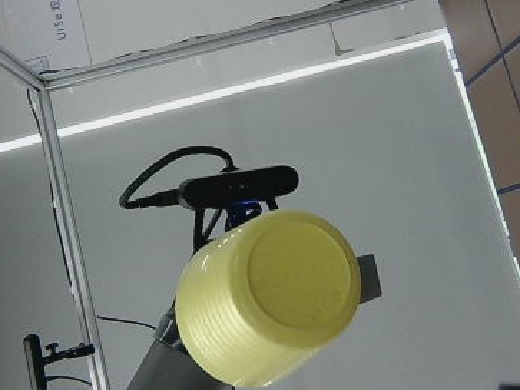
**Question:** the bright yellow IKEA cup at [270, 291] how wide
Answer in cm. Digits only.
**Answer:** 6.8

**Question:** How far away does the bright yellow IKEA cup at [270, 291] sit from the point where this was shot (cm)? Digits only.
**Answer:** 30.1

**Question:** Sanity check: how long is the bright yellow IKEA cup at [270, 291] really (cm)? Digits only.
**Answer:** 9.9

